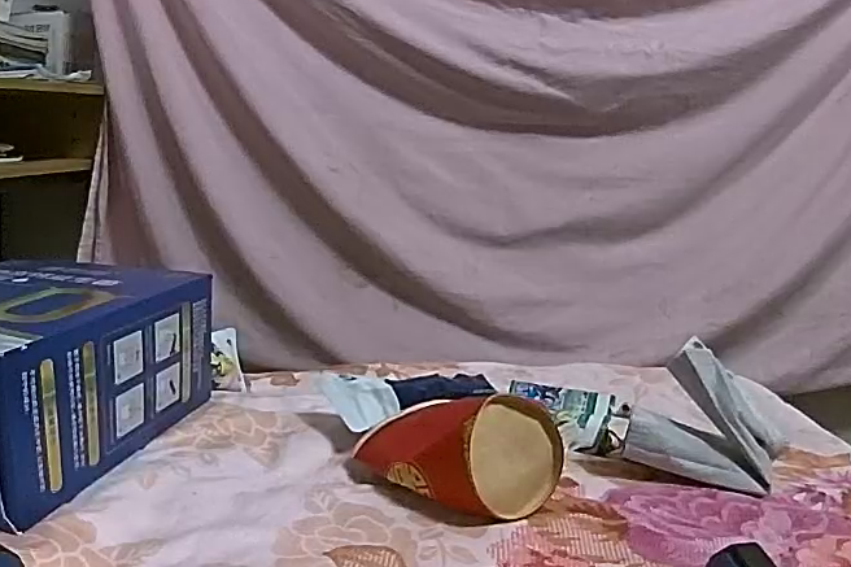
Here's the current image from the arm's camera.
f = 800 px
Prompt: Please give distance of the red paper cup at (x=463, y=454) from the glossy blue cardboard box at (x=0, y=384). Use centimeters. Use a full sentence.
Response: The direct distance between the red paper cup at (x=463, y=454) and the glossy blue cardboard box at (x=0, y=384) works out to 17.3 centimeters.

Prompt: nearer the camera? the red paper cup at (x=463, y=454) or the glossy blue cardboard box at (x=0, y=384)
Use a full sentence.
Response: Of the red paper cup at (x=463, y=454) and the glossy blue cardboard box at (x=0, y=384), the one in front from the camera's view is the glossy blue cardboard box.

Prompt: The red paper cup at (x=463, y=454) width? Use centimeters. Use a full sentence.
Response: The breadth of the red paper cup at (x=463, y=454) is about 4.8 centimeters.

